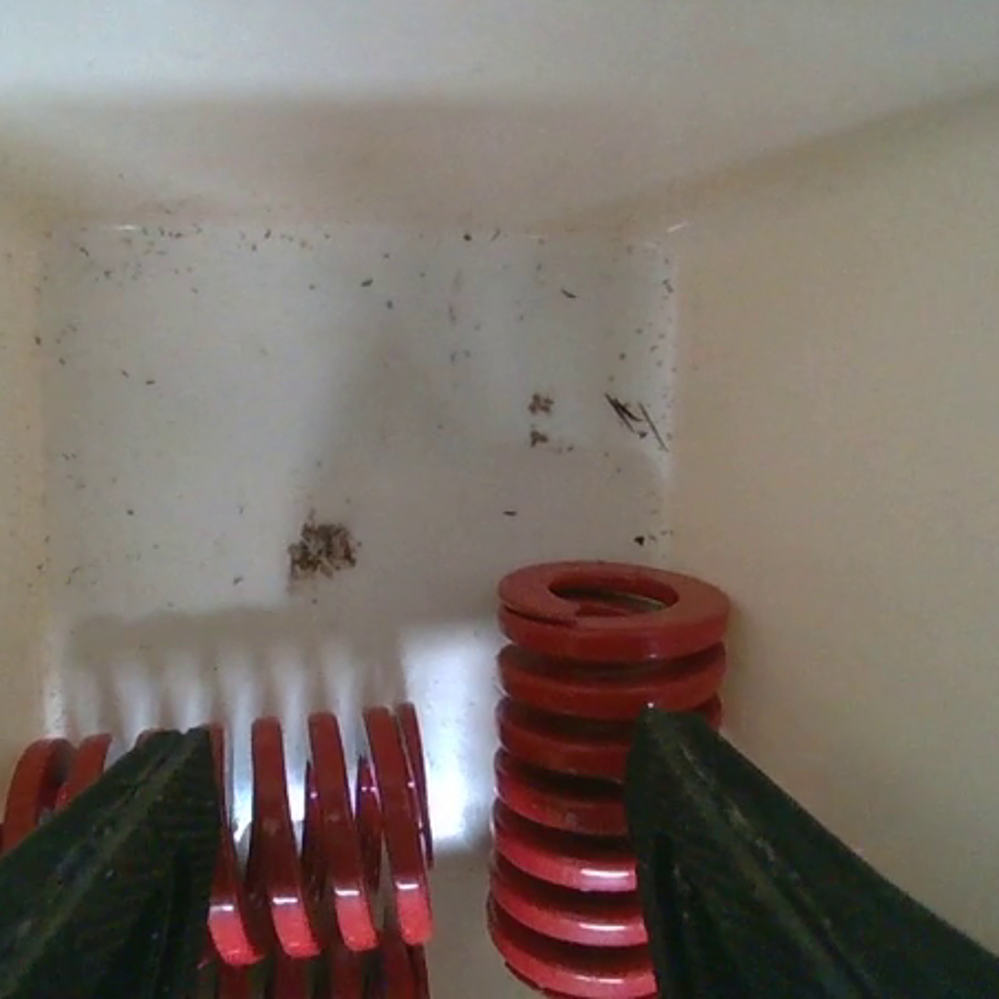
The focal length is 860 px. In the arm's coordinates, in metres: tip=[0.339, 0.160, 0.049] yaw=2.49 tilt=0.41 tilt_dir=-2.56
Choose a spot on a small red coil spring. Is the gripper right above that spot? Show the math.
Small red coil spring: at (296, 905)
Spot straight below the gripper: (380, 673)
Error right in the picture ≈ -0.012 m
Error up in the picture ≈ -0.022 m
Picture right, in the arm's axes = (cos(yaw), sin(yaw)) = (cos(2.49), sin(2.49)) = (-0.795, 0.606)
Picture up, in the arm's axes = (-sin(yaw), cos(yaw)) = (-0.606, -0.795)
Move = error right × picture right + error up × picture up = -0.012 × (-0.795, 0.606) + (-0.022) × (-0.606, -0.795) = (0.023, 0.010) m
Target = tip + move = (0.339, 0.160) + (0.023, 0.010) = (0.362, 0.170) m
Length of the move = √(0.023² + 0.010²) = 0.025 m
Lined up (within 0.02 m)? 0.025 ≥ 0.02, so no
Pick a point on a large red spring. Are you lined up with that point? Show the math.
Large red spring: at (609, 640)
Spot straight below the gripper: (380, 673)
Error right in the picture ≈ 0.028 m
Error up in the picture ≈ 0.008 m
Picture right, in the arm's axes = (cos(yaw), sin(yaw)) = (cos(2.49), sin(2.49)) = (-0.795, 0.606)
Picture up, in the arm's axes = (-sin(yaw), cos(yaw)) = (-0.606, -0.795)
Move = error right × picture right + error up × picture up = 0.028 × (-0.795, 0.606) + 0.008 × (-0.606, -0.795) = (-0.027, 0.011) m
Target = tip + move = (0.339, 0.160) + (-0.027, 0.011) = (0.312, 0.171) m
Length of the move = √((-0.027)² + 0.011²) = 0.029 m
Lined up (within 0.02 m)? 0.029 ≥ 0.02, so no
